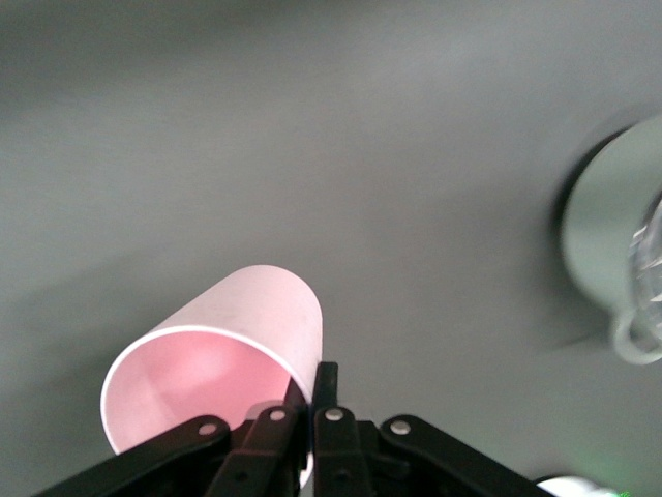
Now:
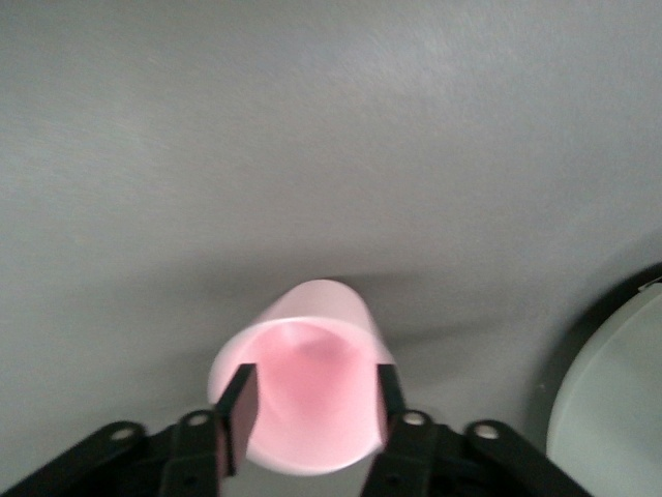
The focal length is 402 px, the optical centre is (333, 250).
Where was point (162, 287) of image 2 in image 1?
[359, 173]
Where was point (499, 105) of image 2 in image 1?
[528, 58]
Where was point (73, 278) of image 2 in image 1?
[310, 173]
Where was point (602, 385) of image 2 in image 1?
[587, 189]
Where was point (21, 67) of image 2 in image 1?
[287, 60]
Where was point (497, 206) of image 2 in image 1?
[529, 111]
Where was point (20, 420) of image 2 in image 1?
[277, 261]
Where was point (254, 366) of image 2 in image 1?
moved
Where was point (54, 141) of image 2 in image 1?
[302, 98]
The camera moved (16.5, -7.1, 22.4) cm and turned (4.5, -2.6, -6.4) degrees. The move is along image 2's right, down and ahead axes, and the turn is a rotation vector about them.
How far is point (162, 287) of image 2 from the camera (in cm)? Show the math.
Match in image 1: (359, 173)
Lens distortion: small
With the camera's turn undone = (359, 173) rotated by (-4.5, 2.6, 6.4) degrees = (384, 209)
Disparity in x = 384 - 162 = 222 px
Pixels from centre = 384 - 333 = 51 px
Depth = (focal length · move right - pixels from centre · move ahead) / disparity = (402 · 16.5 - 51 · 22.4) / 222 = (6633 - 1142.4) / 222 = 5490.6 / 222 = 24.7 cm
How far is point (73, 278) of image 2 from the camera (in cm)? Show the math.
Match in image 1: (310, 173)
Lens distortion: small
With the camera's turn undone = (310, 173) rotated by (-4.5, 2.6, 6.4) degrees = (335, 204)
Disparity in x = 335 - 73 = 262 px
Pixels from centre = 335 - 333 = 2 px
Depth = (focal length · move right - pixels from centre · move ahead) / disparity = (402 · 16.5 - 2 · 22.4) / 262 = (6633 - 44.8) / 262 = 6588.2 / 262 = 25.1 cm
